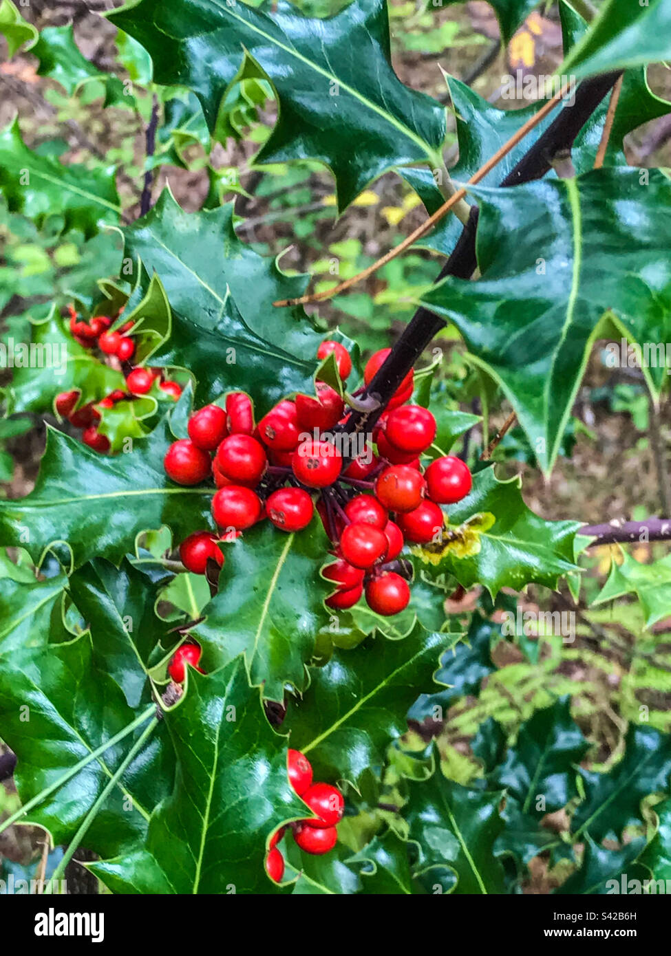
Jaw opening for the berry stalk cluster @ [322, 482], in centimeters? About 5.9 centimetres
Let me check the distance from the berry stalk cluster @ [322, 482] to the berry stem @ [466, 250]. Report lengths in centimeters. About 5.1 centimetres
